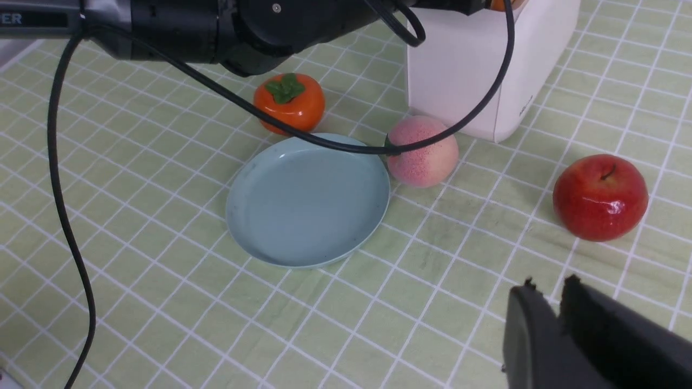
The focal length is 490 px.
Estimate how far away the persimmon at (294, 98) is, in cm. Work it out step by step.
True size ~ 8.2 cm
Edges: (264, 82), (323, 113)
Apparent size = sqrt((323 - 264)**2 + (113 - 82)**2) = 67 px
Depth = focal length * true size / apparent size = 490 * 8.2 / 67 = 60.0 cm
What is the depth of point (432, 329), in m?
0.454
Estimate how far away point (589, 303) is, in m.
0.098
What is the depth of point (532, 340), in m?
0.088
